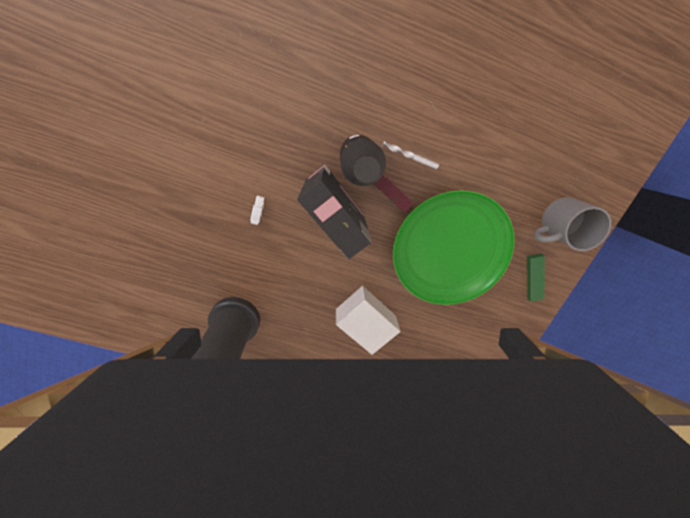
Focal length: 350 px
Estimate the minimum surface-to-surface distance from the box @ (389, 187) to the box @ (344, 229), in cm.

4.2

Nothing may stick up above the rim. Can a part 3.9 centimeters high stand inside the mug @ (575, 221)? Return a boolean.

true

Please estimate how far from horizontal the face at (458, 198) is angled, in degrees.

30

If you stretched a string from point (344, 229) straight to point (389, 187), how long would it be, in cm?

14.1

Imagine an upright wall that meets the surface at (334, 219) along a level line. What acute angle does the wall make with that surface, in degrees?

90

